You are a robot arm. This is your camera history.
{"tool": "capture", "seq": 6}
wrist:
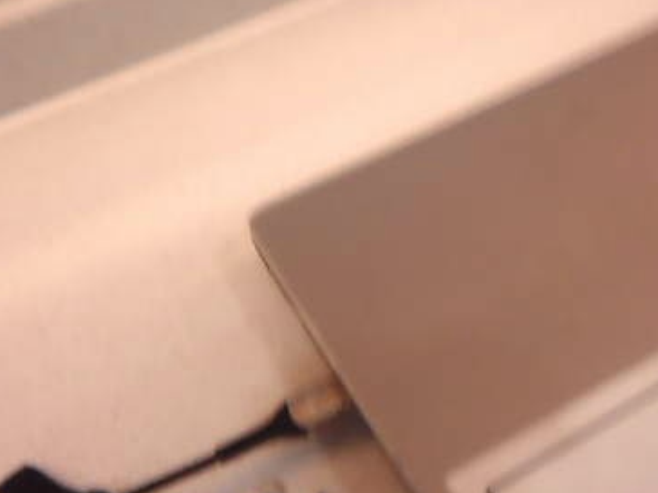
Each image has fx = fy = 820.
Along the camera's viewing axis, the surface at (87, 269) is 0.332 m out.
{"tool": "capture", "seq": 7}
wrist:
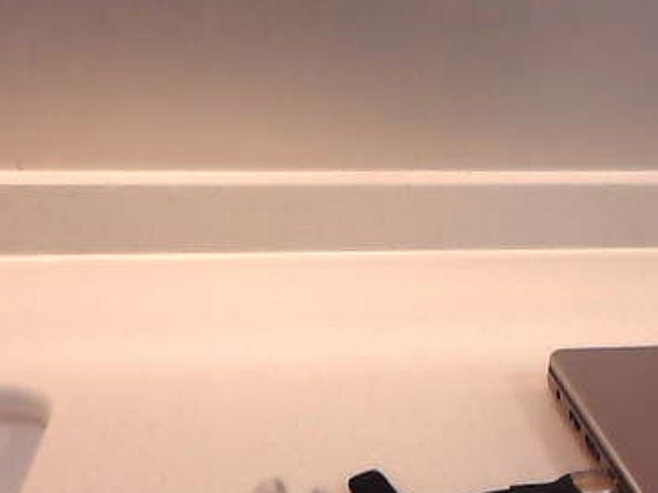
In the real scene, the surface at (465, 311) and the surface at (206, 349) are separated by 0.148 m, point to point.
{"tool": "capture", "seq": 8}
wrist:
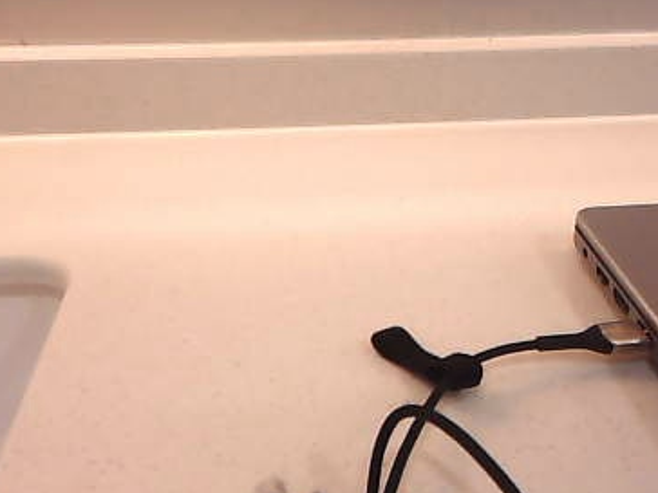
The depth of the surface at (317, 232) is 0.403 m.
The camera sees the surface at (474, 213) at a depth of 0.415 m.
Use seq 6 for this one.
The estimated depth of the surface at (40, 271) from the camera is 0.337 m.
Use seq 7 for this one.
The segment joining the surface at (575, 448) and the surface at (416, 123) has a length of 0.246 m.
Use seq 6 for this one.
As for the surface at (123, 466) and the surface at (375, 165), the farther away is the surface at (375, 165).
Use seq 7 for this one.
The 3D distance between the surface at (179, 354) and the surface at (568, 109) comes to 0.296 m.
